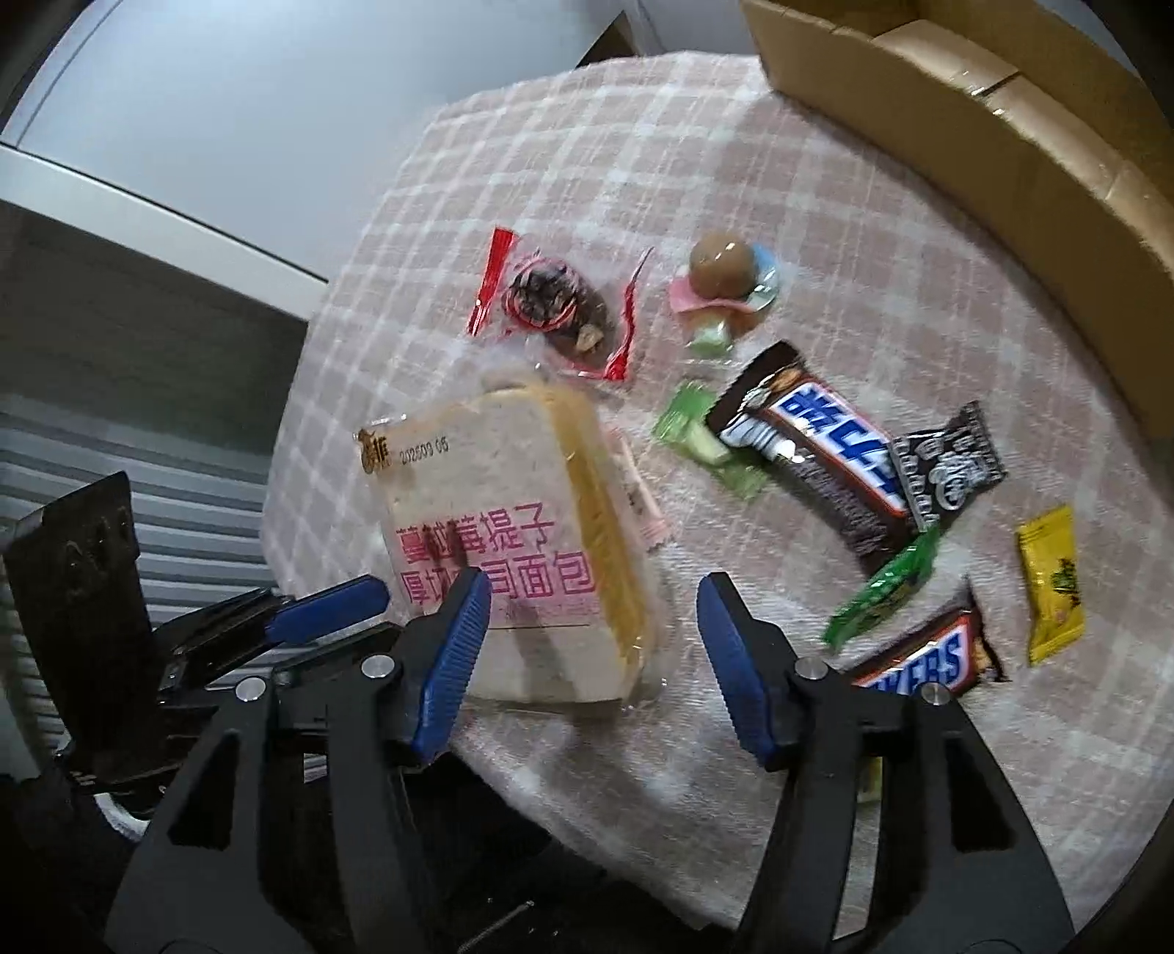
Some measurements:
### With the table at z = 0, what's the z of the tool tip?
1.3 inches

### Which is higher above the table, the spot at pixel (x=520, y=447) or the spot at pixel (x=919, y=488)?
the spot at pixel (x=520, y=447)

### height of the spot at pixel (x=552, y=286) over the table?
0.9 inches

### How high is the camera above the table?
6.0 inches

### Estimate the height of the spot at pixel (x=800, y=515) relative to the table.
0.0 inches

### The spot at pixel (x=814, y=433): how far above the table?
0.7 inches

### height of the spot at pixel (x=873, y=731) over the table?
2.7 inches

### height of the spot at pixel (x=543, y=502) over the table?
2.0 inches

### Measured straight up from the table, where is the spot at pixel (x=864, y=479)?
0.7 inches

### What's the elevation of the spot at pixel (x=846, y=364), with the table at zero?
0.0 inches

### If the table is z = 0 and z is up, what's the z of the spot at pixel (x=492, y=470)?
2.2 inches

